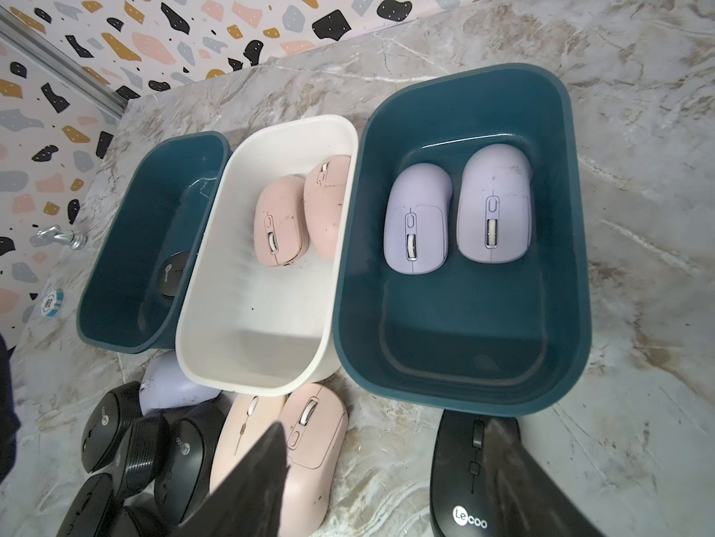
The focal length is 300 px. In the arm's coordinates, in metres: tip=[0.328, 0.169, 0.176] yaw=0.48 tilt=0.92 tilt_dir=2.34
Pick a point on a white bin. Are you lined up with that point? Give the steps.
White bin: at (254, 342)
Spot straight below the gripper: (456, 422)
Gap right in the image ~ -0.209 m
Gap up in the image ~ 0.067 m
Image right, in the arm's axes = (cos(yaw), sin(yaw)) = (cos(0.48), sin(0.48)) = (0.887, 0.462)
Image up, in the arm's axes = (-sin(yaw), cos(yaw)) = (-0.462, 0.887)
Move = gap right * image right + gap up * image up = -0.209 * (0.887, 0.462) + 0.067 * (-0.462, 0.887) = (-0.216, -0.037) m
New position = tip + move = (0.328, 0.169) + (-0.216, -0.037) = (0.112, 0.132) m
Length of the move = sqrt((-0.216)**2 + (-0.037)**2) = 0.219 m
Lined up (within 0.02 m)? 0.219 >= 0.02, so no
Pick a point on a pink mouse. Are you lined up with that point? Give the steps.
Pink mouse: at (313, 416)
Spot straight below the gripper: (456, 422)
Gap right in the image ~ -0.113 m
Gap up in the image ~ 0.001 m
Image right, in the arm's axes = (cos(yaw), sin(yaw)) = (cos(0.48), sin(0.48)) = (0.887, 0.462)
Image up, in the arm's axes = (-sin(yaw), cos(yaw)) = (-0.462, 0.887)
Move = gap right * image right + gap up * image up = -0.113 * (0.887, 0.462) + 0.001 * (-0.462, 0.887) = (-0.101, -0.051) m
New position = tip + move = (0.328, 0.169) + (-0.101, -0.051) = (0.227, 0.118) m
Length of the move = sqrt((-0.101)**2 + (-0.051)**2) = 0.113 m
Lined up (within 0.02 m)? 0.113 >= 0.02, so no
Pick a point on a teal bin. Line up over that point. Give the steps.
Teal bin: at (471, 336)
Spot straight below the gripper: (456, 422)
Gap right in the image ~ 0.015 m
Gap up in the image ~ 0.057 m
Image right, in the arm's axes = (cos(yaw), sin(yaw)) = (cos(0.48), sin(0.48)) = (0.887, 0.462)
Image up, in the arm's axes = (-sin(yaw), cos(yaw)) = (-0.462, 0.887)
Move = gap right * image right + gap up * image up = 0.015 * (0.887, 0.462) + 0.057 * (-0.462, 0.887) = (-0.013, 0.057) m
New position = tip + move = (0.328, 0.169) + (-0.013, 0.057) = (0.315, 0.226) m
Length of the move = sqrt((-0.013)**2 + 0.057**2) = 0.058 m
Lined up before the move (within 0.02 m)? 0.058 >= 0.02, so no
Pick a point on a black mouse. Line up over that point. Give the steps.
Black mouse: at (194, 433)
Spot straight below the gripper: (456, 422)
Gap right in the image ~ -0.237 m
Gap up in the image ~ -0.014 m
Image right, in the arm's axes = (cos(yaw), sin(yaw)) = (cos(0.48), sin(0.48)) = (0.887, 0.462)
Image up, in the arm's axes = (-sin(yaw), cos(yaw)) = (-0.462, 0.887)
Move = gap right * image right + gap up * image up = -0.237 * (0.887, 0.462) + (-0.014) * (-0.462, 0.887) = (-0.204, -0.122) m
New position = tip + move = (0.328, 0.169) + (-0.204, -0.122) = (0.124, 0.047) m
Length of the move = sqrt((-0.204)**2 + (-0.122)**2) = 0.238 m
Lined up before the move (within 0.02 m)? 0.238 >= 0.02, so no
